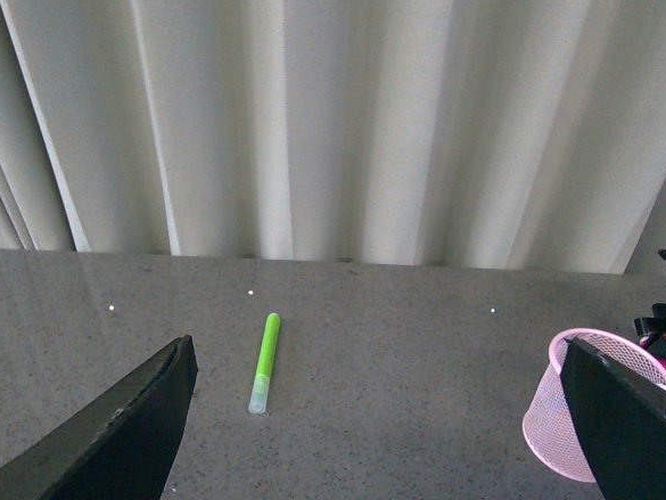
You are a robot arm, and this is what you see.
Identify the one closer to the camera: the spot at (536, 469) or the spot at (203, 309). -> spot at (536, 469)
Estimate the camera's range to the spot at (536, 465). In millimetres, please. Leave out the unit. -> 393
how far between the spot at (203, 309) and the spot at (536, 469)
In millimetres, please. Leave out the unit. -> 393
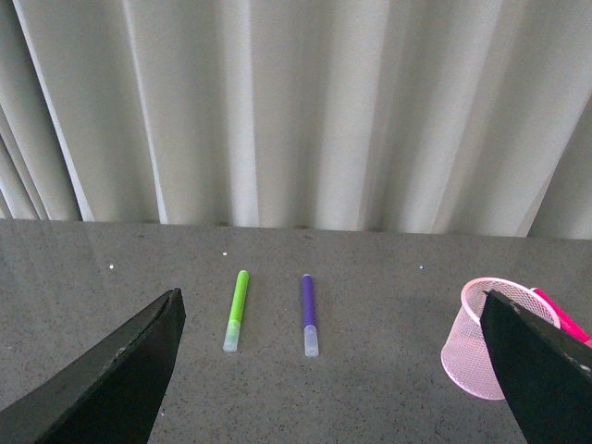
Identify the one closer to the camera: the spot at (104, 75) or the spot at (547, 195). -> spot at (104, 75)
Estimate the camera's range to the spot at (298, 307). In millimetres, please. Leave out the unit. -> 496
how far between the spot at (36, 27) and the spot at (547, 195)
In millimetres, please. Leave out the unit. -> 835
